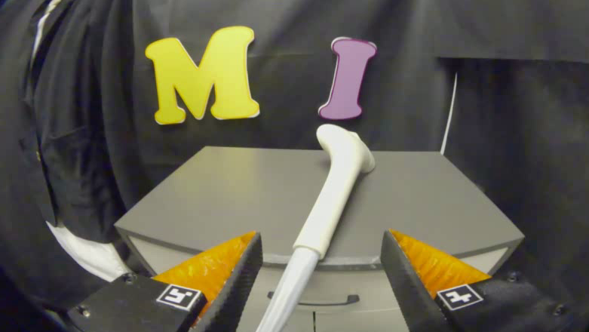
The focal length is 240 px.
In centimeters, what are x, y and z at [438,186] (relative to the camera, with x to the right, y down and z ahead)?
(20.3, 3.9, 30.2)

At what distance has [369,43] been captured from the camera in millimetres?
607

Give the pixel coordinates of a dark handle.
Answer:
[352,299]

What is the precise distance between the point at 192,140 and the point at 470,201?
29.21 inches

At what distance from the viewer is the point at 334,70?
65.9 cm

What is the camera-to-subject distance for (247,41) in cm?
60.3

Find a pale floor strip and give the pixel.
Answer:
(86,251)

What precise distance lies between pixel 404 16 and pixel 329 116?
439mm

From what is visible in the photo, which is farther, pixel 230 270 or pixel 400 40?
pixel 400 40

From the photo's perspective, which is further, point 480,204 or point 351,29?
point 351,29

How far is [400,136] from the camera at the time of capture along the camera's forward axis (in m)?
0.72

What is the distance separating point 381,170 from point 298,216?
6.90 inches

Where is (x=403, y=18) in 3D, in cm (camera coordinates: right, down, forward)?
(31.0, -49.8, 53.6)

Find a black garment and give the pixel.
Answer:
[70, 114]

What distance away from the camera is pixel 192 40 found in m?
0.58

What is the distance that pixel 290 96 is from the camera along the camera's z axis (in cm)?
69.6

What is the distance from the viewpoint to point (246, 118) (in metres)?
0.72

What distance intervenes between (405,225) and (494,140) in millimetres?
438

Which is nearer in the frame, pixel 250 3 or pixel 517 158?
pixel 517 158

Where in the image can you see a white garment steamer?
[336, 183]

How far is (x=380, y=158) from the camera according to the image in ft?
1.37
